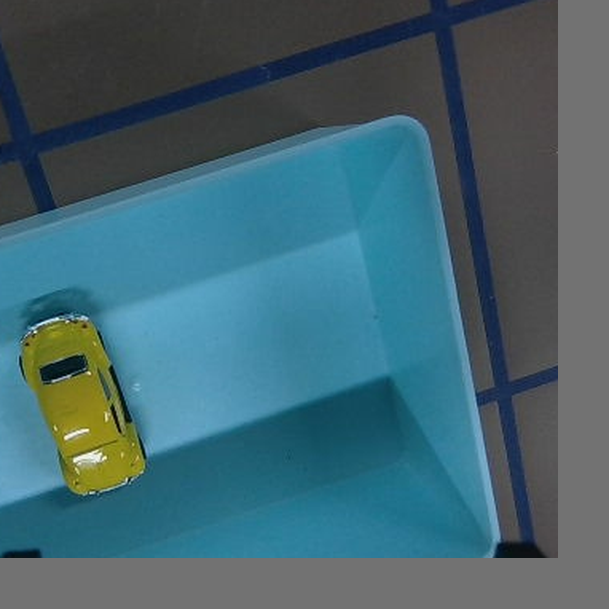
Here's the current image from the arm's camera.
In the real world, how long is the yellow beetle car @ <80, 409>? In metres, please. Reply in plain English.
Maybe 0.107 m.
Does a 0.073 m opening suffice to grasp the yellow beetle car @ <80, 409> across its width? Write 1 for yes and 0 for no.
1
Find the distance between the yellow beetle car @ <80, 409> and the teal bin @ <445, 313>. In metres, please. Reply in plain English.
They're about 0.195 m apart.
